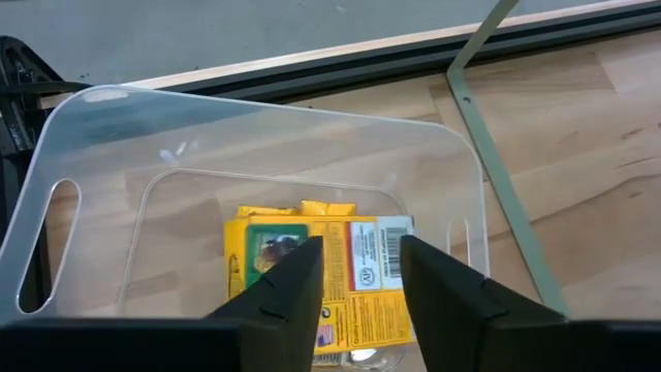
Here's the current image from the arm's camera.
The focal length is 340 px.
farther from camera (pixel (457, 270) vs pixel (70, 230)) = pixel (70, 230)
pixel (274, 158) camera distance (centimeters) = 23.7
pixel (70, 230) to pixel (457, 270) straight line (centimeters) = 23.3
